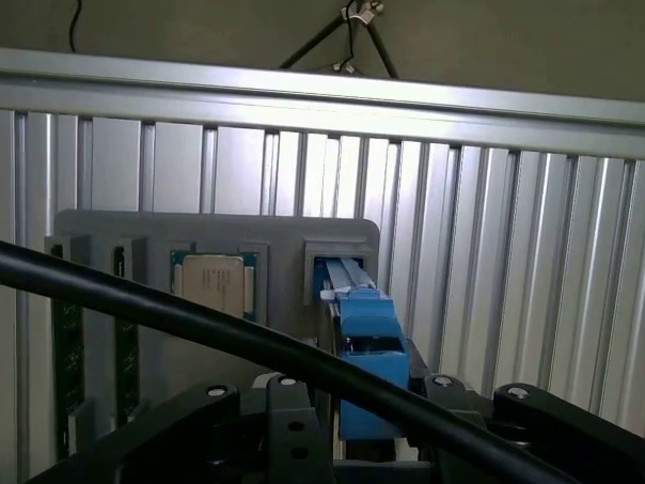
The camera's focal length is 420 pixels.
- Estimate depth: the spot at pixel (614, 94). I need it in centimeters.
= 116.1
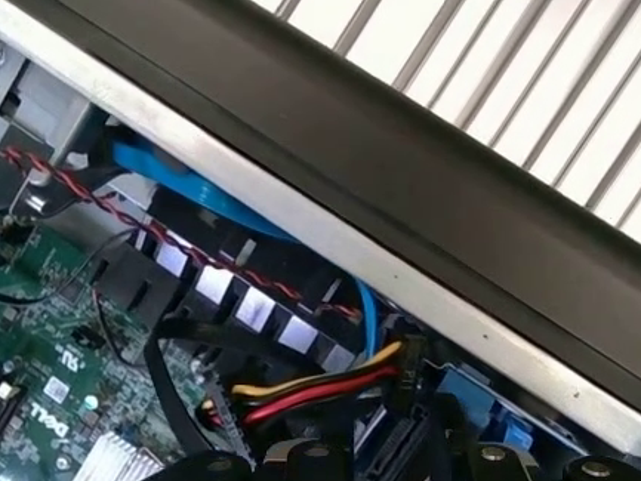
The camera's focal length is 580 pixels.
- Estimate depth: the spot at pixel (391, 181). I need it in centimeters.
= 15.4
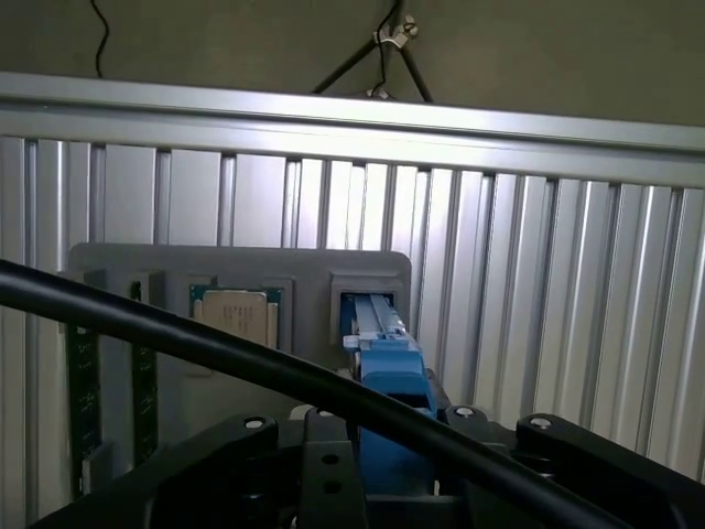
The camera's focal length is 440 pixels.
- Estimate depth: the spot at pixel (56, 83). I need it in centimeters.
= 25.3
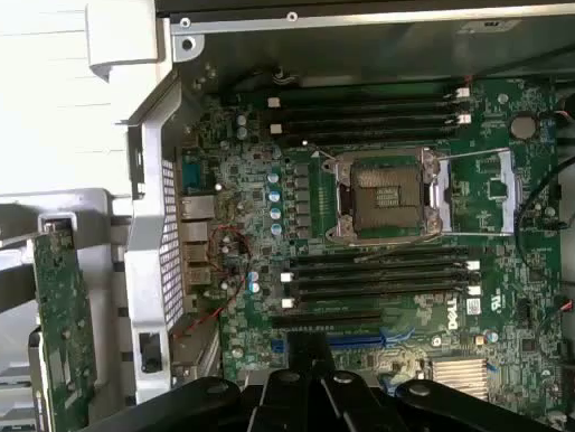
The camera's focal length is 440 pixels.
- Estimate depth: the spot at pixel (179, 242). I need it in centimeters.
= 31.6
